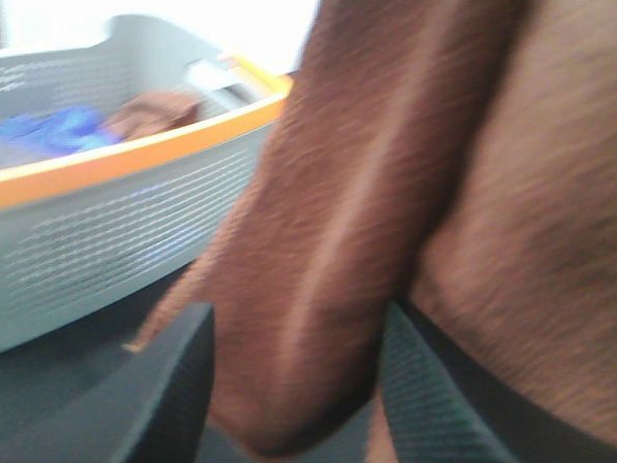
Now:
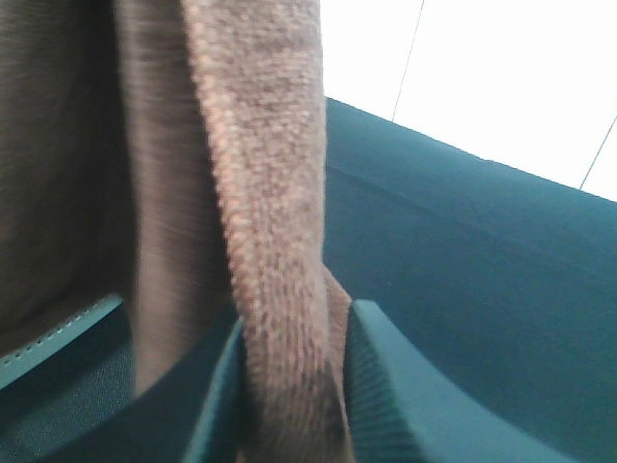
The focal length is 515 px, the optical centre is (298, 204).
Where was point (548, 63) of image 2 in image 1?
out of view
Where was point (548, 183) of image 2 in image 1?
out of view
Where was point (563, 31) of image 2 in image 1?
out of view
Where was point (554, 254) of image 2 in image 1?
out of view
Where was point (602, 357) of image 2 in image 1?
out of view
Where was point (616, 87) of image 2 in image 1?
out of view
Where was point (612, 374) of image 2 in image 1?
out of view
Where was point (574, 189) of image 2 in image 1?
out of view
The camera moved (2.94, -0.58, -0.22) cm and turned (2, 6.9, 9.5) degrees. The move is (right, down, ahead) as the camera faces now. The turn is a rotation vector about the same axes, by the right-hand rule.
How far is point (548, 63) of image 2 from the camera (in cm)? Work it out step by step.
Same point in image 1: out of view, so can't triangulate
Estimated depth ~ 107.1 cm
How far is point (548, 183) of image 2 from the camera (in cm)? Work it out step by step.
Same point in image 1: out of view, so can't triangulate
Estimated depth ~ 102.0 cm
